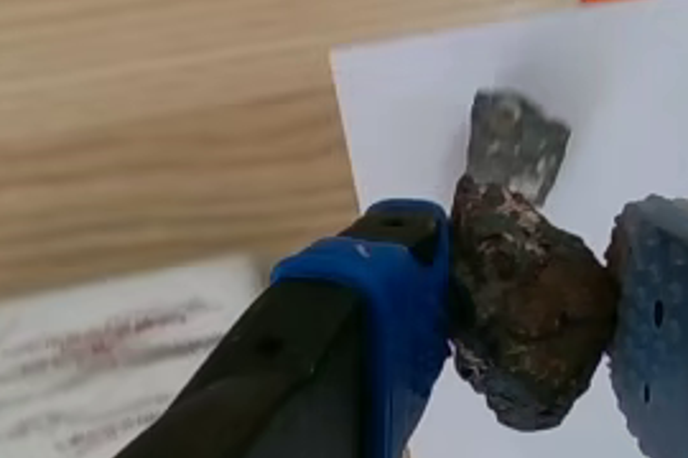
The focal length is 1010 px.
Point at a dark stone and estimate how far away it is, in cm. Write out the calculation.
Position in the image: (531, 296)
Edge pixels: (533, 207), (533, 428)
Span in pixels = 428 - 207 = 221 px
Real span ≈ 3.0 cm
Depth = focal length · real span / span in pixels = 1010 · 3.0 / 221 = 13.7 cm
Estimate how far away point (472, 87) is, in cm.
21.7
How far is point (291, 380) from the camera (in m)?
0.096
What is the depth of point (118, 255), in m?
0.206
